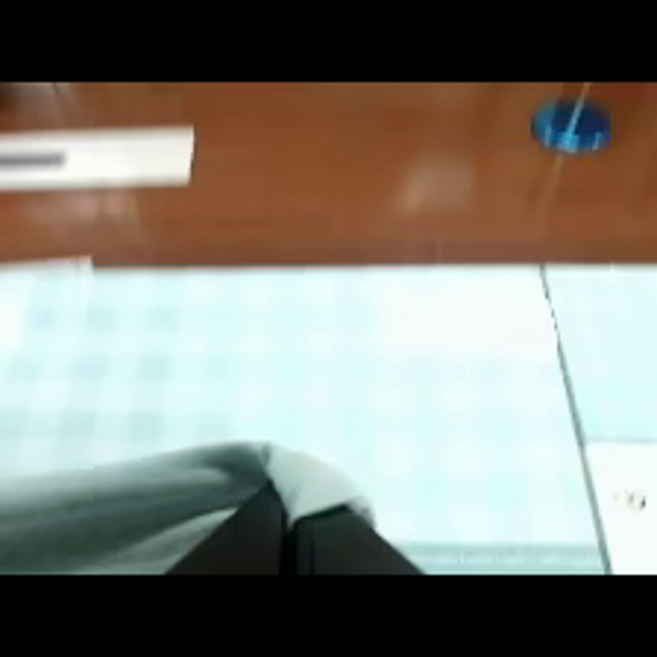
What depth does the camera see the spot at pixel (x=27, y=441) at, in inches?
29.8 in
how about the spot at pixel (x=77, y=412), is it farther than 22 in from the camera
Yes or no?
yes
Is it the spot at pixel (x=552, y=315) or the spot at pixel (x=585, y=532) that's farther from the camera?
the spot at pixel (x=552, y=315)
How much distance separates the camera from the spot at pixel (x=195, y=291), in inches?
34.2 in
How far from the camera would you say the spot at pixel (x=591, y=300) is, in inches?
33.3 in
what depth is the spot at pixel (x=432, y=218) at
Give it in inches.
36.7 in
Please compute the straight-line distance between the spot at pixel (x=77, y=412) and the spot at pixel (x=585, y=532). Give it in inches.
22.1 in
